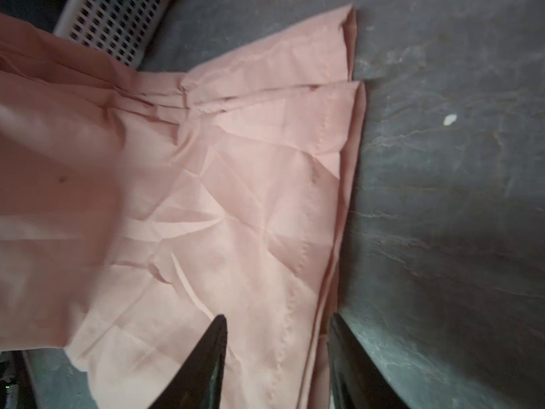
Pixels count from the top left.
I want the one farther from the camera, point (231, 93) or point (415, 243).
point (231, 93)
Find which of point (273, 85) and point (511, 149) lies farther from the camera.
point (273, 85)
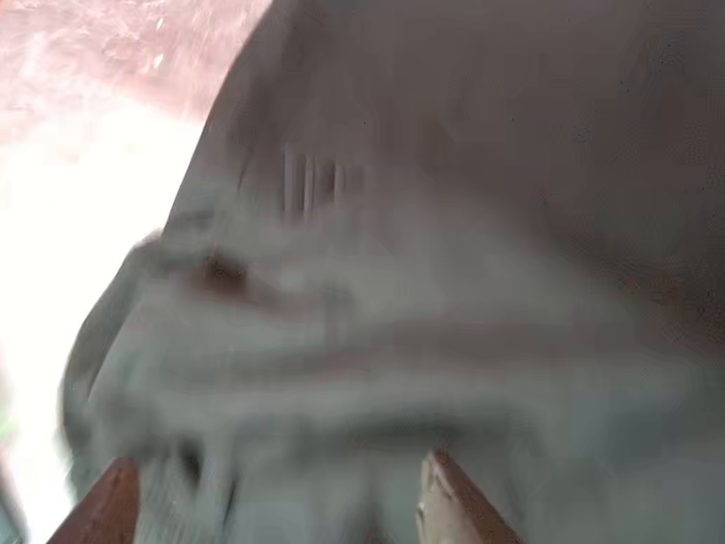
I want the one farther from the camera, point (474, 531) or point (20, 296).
point (20, 296)
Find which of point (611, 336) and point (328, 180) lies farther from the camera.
point (328, 180)
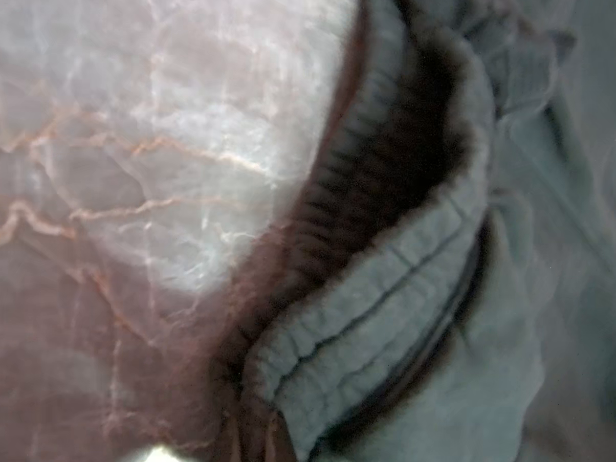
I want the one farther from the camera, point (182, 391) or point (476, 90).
point (476, 90)
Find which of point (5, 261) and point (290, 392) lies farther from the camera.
point (290, 392)
